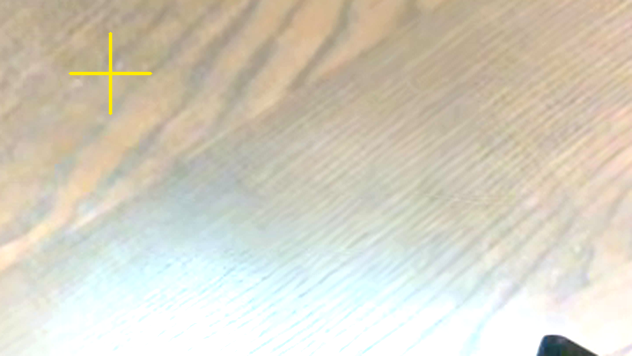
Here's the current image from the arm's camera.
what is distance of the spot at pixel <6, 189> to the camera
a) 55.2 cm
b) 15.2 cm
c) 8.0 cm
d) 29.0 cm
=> d)
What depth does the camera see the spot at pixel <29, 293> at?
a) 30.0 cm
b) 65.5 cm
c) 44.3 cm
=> a)
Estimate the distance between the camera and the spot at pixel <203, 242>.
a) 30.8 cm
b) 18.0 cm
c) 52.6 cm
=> a)
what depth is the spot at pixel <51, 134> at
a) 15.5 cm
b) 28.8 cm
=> b)
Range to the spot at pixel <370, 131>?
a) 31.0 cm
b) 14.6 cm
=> a)
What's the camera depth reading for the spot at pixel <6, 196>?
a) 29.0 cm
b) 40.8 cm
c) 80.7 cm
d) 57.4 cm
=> a)
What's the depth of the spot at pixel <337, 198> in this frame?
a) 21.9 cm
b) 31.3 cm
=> b)
